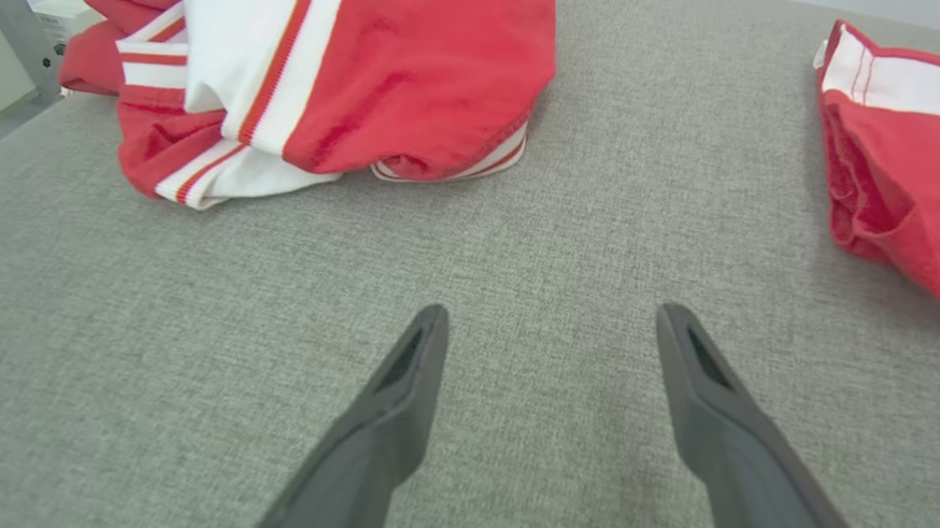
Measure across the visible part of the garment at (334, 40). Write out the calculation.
Actual size ≈ 19.3 cm
Opposite edges: (62, 72), (554, 15)
Size in pixels = √((554 - 62)² + (72 - 15)²) = 495 px
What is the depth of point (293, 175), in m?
0.158
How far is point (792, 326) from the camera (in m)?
0.142
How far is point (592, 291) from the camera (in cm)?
14.6
